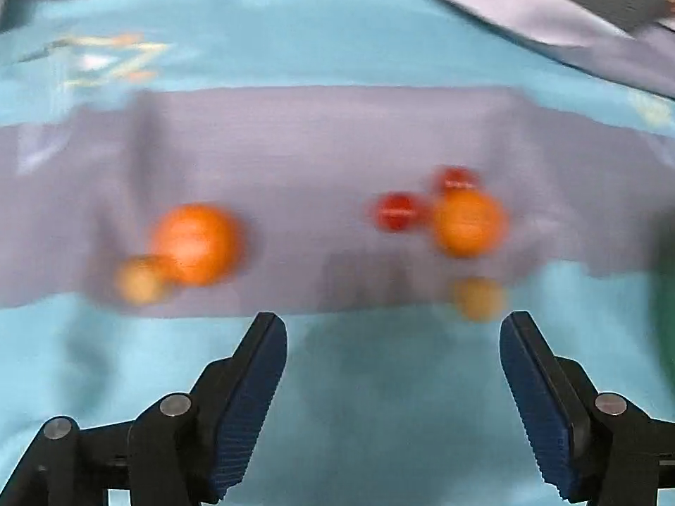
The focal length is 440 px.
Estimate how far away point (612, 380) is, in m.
0.23
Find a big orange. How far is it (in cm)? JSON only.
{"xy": [198, 240], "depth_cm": 21.0}
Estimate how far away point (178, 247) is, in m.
0.21
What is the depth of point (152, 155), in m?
0.26
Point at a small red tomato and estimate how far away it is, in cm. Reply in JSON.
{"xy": [398, 211], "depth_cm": 26.7}
